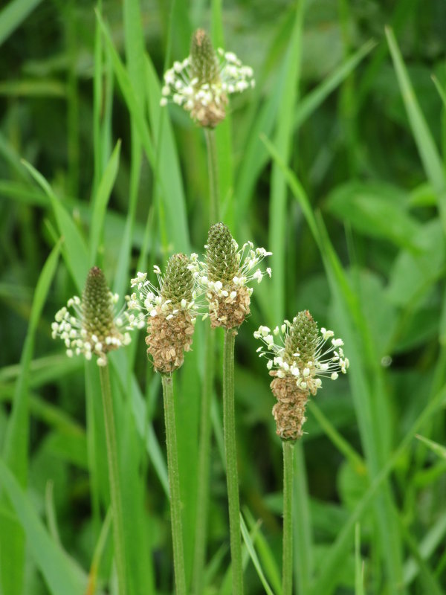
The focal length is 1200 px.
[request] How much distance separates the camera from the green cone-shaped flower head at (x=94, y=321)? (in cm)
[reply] It's roughly 21.7 centimetres from the lens.
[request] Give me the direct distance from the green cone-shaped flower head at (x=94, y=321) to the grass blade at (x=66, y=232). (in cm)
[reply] Estimated: 5.9 centimetres.
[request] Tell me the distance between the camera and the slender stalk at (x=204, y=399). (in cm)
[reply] Roughly 26.4 centimetres from the viewpoint.
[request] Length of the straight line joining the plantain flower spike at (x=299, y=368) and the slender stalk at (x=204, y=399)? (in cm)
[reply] Looks like 6.9 centimetres.
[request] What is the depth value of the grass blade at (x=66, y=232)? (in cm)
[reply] Somewhere near 27.2 centimetres.
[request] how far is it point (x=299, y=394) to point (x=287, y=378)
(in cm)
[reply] Best guess: 0.4 centimetres.
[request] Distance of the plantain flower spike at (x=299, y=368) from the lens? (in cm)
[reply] About 19.8 centimetres from the camera.
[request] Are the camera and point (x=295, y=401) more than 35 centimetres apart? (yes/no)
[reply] no
